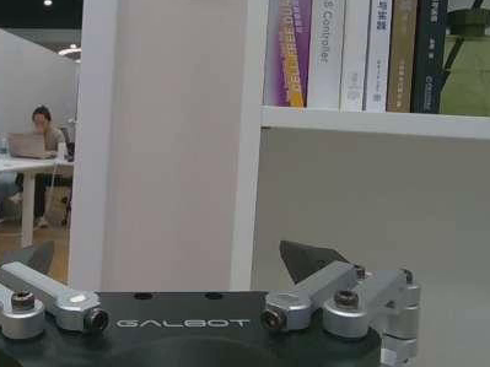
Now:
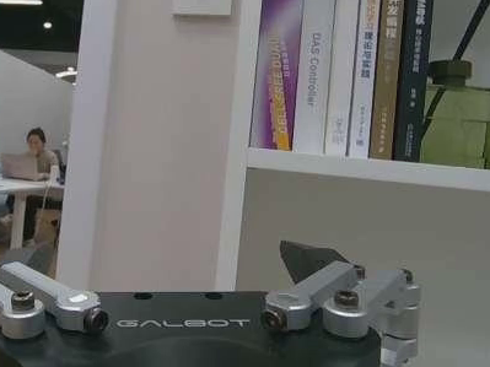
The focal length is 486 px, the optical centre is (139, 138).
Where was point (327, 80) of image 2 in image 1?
[341, 34]
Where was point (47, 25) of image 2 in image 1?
[47, 2]
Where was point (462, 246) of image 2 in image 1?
[480, 202]
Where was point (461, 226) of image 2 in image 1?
[479, 182]
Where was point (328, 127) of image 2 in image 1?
[343, 82]
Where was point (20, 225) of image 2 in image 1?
[30, 203]
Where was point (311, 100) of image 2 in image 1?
[325, 55]
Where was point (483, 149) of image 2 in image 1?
out of view
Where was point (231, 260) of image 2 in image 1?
[248, 222]
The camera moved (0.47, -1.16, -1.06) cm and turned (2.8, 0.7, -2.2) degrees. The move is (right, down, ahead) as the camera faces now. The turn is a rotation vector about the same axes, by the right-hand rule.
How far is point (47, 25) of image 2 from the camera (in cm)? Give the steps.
In image 1: (47, 2)
Lens distortion: small
Corrected for the turn = (47, 2) rotated by (-2.8, -0.7, 2.2) degrees = (47, 24)
Disparity in y = 24 - 25 = -1 px, too small to triangulate
Depth by eye ≈ 606.8 cm
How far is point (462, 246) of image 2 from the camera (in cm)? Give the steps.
In image 1: (480, 202)
Lens distortion: too large to triangulate
Depth by eye ≈ 60.6 cm
